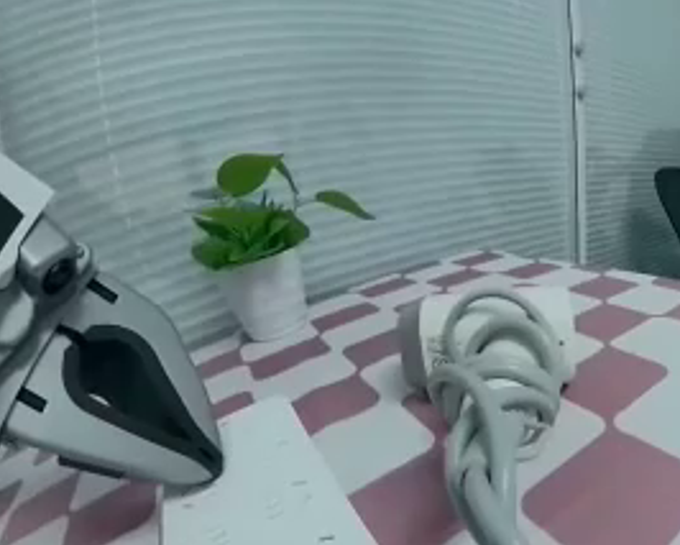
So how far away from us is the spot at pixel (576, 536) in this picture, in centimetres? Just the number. 11.7
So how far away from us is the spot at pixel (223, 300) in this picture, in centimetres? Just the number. 64.8
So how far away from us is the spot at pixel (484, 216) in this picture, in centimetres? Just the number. 78.7
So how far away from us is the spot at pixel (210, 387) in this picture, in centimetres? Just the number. 42.0
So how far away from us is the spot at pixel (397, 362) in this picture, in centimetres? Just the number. 34.7
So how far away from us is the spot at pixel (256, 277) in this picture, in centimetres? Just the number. 47.9
